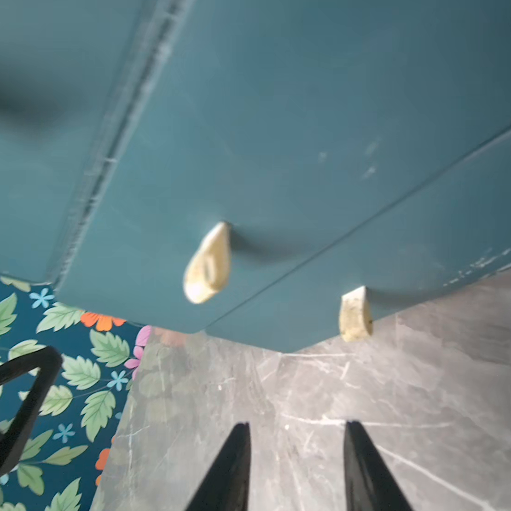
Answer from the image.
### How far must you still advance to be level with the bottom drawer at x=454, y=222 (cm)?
3.9 cm

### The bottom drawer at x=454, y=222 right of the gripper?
yes

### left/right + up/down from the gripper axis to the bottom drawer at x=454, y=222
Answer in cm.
5.9 cm right, then 5.3 cm up

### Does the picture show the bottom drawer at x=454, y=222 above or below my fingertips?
above

